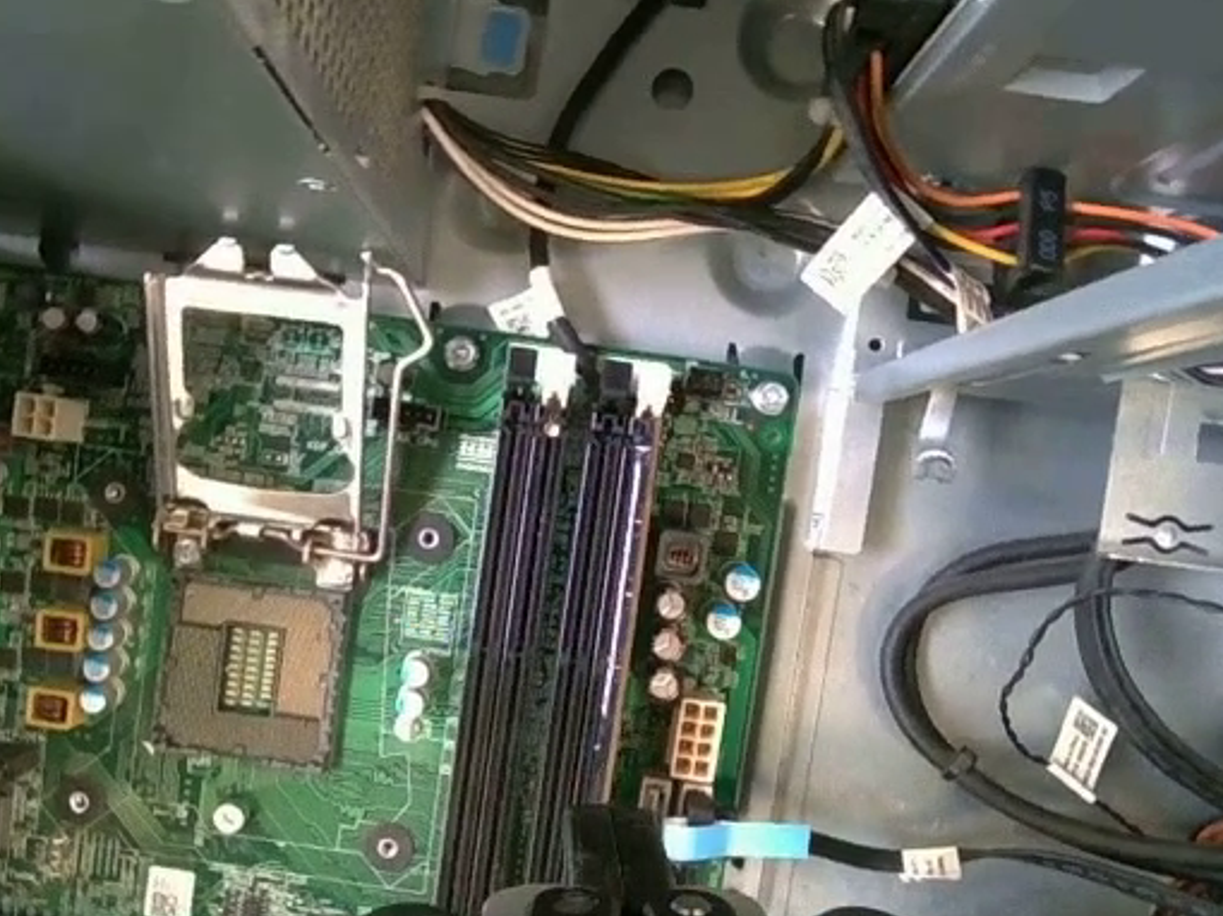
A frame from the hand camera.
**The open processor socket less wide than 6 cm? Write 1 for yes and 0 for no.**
1

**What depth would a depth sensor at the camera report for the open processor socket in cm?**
22.3

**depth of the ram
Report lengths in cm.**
21.6

